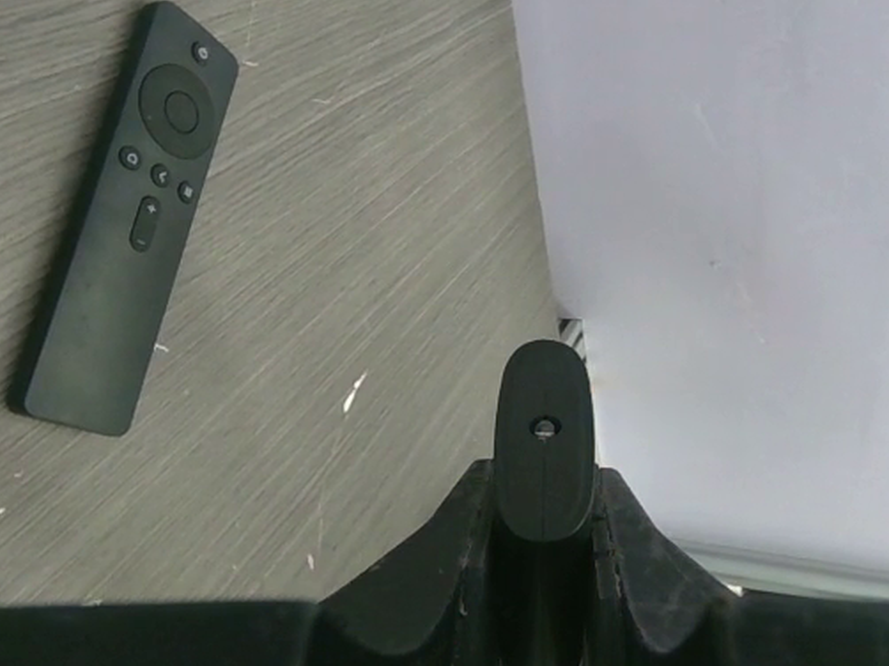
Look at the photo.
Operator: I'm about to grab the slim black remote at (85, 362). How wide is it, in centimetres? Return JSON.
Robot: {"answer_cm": 3.7}
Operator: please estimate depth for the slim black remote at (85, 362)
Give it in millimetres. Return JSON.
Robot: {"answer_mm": 248}
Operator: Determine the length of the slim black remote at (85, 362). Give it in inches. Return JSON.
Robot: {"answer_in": 5.9}
